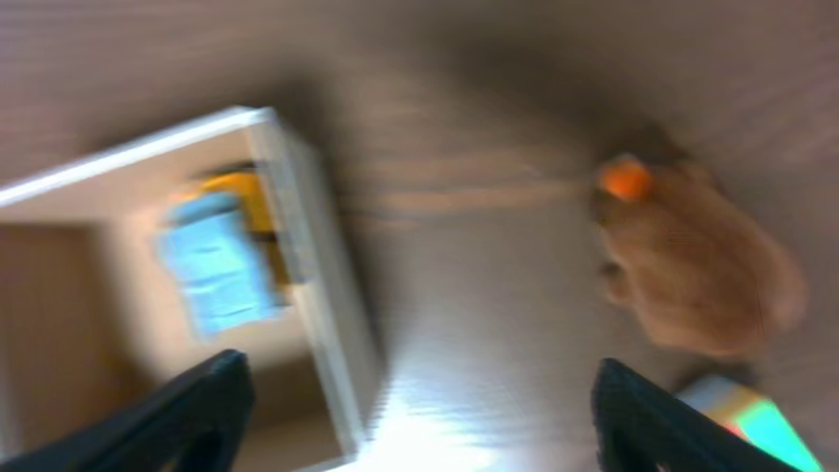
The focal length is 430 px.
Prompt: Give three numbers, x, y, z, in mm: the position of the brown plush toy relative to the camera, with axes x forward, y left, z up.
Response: (241, -166, -25)

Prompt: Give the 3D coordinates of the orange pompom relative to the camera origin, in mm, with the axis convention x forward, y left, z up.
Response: (264, -130, 35)

